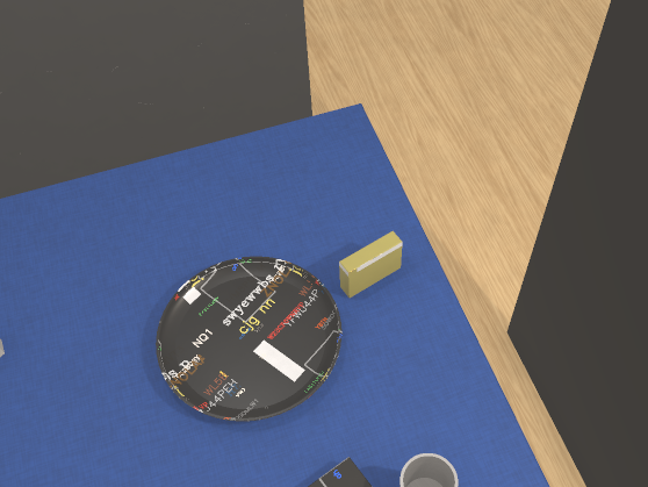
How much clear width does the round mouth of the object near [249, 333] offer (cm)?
16 centimetres
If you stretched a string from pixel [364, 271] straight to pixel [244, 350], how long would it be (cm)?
13 centimetres
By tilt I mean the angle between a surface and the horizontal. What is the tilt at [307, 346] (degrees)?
0°
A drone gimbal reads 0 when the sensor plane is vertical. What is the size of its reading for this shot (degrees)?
55°
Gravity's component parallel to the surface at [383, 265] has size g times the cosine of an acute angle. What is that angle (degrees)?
0°
